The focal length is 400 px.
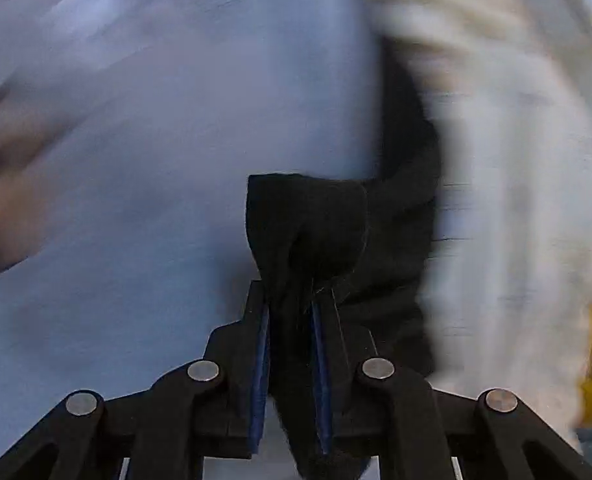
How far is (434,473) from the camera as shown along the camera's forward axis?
2.17 inches

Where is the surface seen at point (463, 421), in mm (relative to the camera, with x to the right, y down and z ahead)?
(34, 39, 73)

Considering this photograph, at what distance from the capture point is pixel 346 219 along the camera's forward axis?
0.404 ft

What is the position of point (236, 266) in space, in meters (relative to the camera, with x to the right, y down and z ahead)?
(-0.024, 0.011, 0.163)

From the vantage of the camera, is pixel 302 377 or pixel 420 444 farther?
pixel 302 377

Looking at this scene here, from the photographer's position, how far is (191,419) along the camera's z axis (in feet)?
0.227

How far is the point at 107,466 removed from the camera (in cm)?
6.7

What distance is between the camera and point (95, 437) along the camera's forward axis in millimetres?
63

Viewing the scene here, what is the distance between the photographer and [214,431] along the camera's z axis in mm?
71

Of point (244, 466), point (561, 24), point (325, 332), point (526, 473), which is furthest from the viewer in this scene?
point (561, 24)

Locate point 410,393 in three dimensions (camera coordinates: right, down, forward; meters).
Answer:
(0.023, 0.031, 0.075)

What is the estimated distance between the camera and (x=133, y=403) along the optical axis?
77 mm

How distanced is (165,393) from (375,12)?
0.820 feet

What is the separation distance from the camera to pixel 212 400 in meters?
0.077

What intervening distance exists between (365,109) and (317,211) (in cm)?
11.4

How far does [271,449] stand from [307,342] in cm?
8.1

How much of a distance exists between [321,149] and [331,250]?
0.083 meters

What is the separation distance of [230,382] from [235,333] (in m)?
0.020

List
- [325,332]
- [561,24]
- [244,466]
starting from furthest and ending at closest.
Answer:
[561,24] → [244,466] → [325,332]

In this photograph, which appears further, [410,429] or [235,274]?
[235,274]

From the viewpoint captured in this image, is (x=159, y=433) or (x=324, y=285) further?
(x=324, y=285)

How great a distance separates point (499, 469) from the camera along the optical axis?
0.188ft

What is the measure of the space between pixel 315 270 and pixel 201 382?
5.5cm
